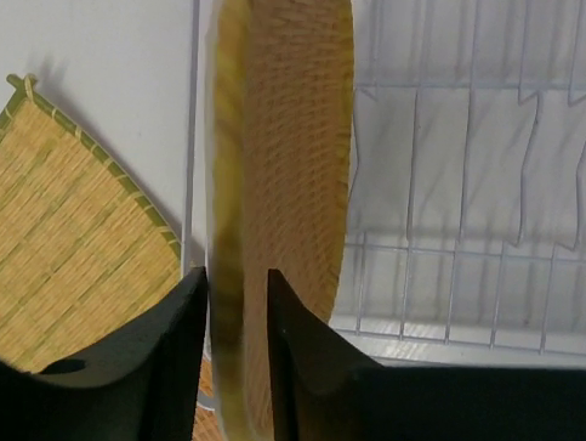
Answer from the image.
Depth of the fringed square plate near 27,241 from the viewer?
Answer: About 368 mm
Depth of the spot at 464,107 from the viewer?
Answer: About 331 mm
Depth of the spot at 442,13 from the viewer?
Answer: About 327 mm
